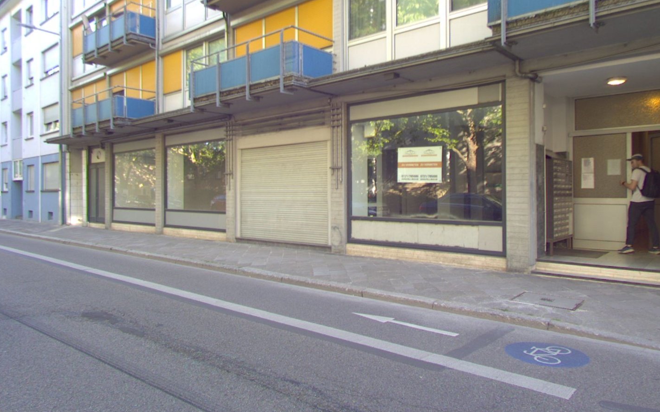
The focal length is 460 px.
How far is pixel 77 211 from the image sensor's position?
21122 mm

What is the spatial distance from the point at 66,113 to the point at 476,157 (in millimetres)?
18091

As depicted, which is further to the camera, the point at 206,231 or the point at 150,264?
the point at 206,231

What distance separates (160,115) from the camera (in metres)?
15.6

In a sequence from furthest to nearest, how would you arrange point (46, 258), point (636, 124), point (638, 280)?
point (46, 258), point (636, 124), point (638, 280)

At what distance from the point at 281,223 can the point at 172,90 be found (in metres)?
6.65

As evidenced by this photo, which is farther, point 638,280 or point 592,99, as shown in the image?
point 592,99

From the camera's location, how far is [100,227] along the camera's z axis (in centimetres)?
1888

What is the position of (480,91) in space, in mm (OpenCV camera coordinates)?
(2746, -2024, 8374)

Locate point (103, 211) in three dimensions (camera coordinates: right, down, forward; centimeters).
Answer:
(-923, 21, 1873)

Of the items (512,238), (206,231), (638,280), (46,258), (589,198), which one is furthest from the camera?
(206,231)

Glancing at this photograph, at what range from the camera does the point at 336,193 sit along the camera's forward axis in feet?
34.6

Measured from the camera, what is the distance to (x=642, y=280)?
704 centimetres

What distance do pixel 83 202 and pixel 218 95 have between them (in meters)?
13.8

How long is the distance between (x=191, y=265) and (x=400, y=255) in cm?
460

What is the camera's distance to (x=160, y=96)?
15576 millimetres

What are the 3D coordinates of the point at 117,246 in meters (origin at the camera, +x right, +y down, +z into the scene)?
(-6.26, 1.15, 13.61)

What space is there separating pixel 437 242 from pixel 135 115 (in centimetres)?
1107

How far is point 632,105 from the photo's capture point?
891cm

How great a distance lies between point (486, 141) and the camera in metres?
16.1

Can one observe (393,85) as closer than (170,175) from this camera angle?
Yes

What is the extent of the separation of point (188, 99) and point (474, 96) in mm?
7285

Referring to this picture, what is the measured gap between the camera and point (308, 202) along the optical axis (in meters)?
11.3
